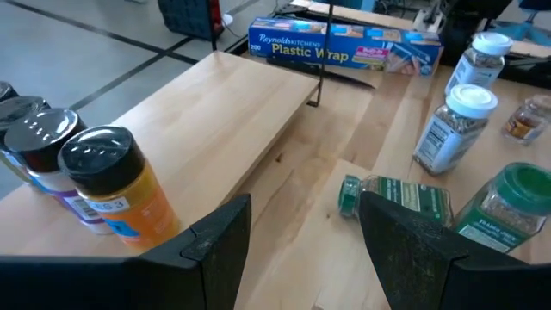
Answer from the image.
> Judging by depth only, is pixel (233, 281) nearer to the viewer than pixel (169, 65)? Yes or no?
yes
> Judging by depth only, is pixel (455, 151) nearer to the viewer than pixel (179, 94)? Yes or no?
yes
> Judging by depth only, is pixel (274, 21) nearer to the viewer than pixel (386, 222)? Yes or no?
no
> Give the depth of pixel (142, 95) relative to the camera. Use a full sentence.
The depth of pixel (142, 95) is 184.6 cm.
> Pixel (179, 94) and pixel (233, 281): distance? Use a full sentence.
The actual distance between pixel (179, 94) and pixel (233, 281) is close to 36.3 cm.
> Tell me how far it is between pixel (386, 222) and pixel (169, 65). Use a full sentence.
The 3D distance between pixel (386, 222) and pixel (169, 65) comes to 231.2 cm.
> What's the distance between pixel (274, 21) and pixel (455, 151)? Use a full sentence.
Taking depth into account, pixel (274, 21) and pixel (455, 151) are 39.3 cm apart.
